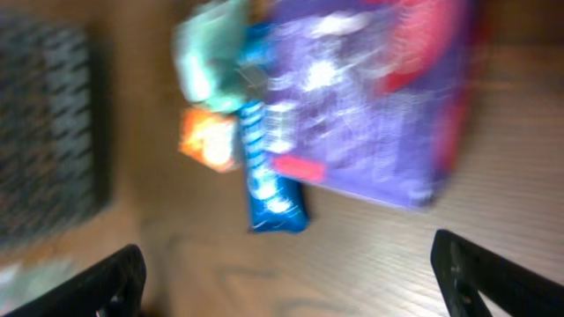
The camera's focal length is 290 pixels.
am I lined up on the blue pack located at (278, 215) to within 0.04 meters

No

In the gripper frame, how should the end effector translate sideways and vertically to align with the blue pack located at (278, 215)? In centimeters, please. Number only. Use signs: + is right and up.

[-0.1, -7.8]

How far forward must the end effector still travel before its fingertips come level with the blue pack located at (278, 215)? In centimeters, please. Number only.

13.4

